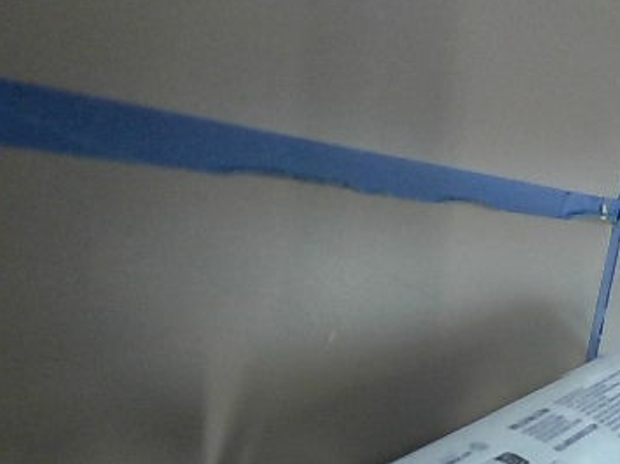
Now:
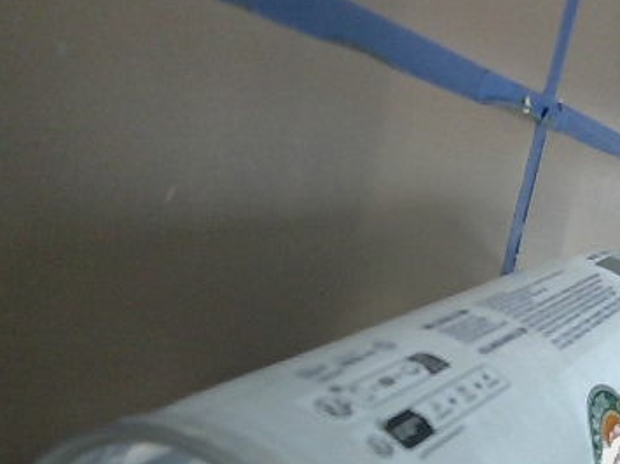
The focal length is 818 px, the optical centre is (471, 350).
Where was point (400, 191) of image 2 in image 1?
[499, 302]
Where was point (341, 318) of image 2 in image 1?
[452, 411]
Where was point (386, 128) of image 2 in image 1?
[487, 256]
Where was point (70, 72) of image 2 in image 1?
[266, 268]
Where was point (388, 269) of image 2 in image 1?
[489, 366]
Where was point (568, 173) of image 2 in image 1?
out of view
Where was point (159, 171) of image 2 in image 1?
[322, 324]
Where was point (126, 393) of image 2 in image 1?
out of view
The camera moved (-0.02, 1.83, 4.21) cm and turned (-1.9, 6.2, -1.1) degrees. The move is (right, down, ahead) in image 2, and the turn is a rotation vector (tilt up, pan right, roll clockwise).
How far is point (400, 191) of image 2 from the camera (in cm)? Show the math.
Same point in image 1: (499, 302)
Lens distortion: small
Corrected for the turn = (499, 302) rotated by (1.9, -6.2, 1.1) degrees = (412, 274)
Shift in y = 274 - 191 = 83 px
Pixels from centre = 274 - 350 = -76 px
Depth = (focal length × move down - pixels from centre × move ahead) / shift = (818 × 1.83 - (-76) × 4.21) / 83 = (1496.94 - (-319.96)) / 83 = 1816.9 / 83 = 21.9 cm
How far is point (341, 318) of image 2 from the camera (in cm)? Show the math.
Same point in image 1: (452, 411)
Lens distortion: small
Corrected for the turn = (452, 411) rotated by (1.9, -6.2, 1.1) degrees = (362, 383)
Shift in y = 383 - 318 = 65 px
Pixels from centre = 383 - 350 = 33 px
Depth = (focal length × move down - pixels from centre × move ahead) / shift = (818 × 1.83 - 33 × 4.21) / 65 = (1496.94 - 138.93) / 65 = 1358.01 / 65 = 20.9 cm
